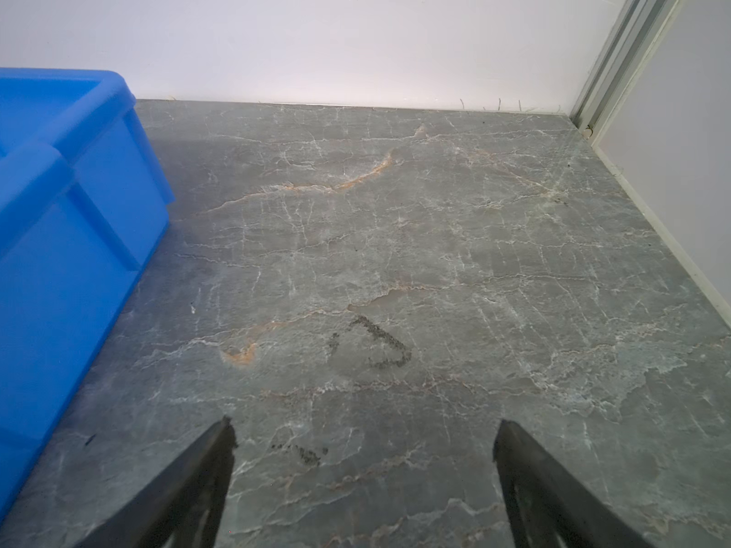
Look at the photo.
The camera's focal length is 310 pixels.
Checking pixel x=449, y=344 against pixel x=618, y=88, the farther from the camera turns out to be pixel x=618, y=88.
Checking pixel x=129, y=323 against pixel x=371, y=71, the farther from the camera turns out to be pixel x=371, y=71.
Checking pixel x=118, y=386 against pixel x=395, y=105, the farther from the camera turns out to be pixel x=395, y=105.
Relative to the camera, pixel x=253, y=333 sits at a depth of 19 centimeters.
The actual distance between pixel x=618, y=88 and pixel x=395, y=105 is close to 24 centimeters.
